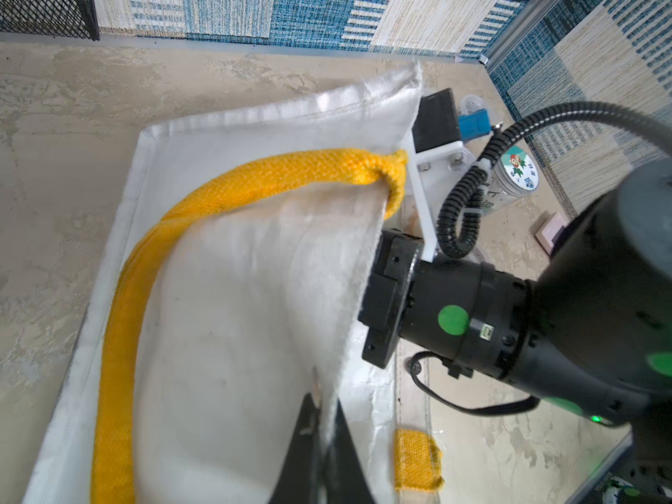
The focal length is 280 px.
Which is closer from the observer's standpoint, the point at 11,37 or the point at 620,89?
the point at 11,37

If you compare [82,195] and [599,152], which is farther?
[599,152]

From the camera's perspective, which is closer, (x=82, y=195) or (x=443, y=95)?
(x=443, y=95)

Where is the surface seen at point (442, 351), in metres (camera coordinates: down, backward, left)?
(0.052, -0.160, -0.058)

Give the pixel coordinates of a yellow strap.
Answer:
(119, 348)

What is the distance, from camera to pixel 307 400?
0.287ft

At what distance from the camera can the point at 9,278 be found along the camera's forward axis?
245mm

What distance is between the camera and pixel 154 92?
350 millimetres

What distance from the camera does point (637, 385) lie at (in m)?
0.107

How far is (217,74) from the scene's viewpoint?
0.391 meters

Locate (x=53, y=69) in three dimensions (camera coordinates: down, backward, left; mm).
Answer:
(-203, -312, 335)

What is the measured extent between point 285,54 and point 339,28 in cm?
12.6

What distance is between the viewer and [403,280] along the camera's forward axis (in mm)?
140

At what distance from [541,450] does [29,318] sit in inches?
23.98

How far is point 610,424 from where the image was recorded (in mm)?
136

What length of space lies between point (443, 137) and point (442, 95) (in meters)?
0.022

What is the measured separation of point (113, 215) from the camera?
29.1 cm

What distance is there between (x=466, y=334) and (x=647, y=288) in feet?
0.234
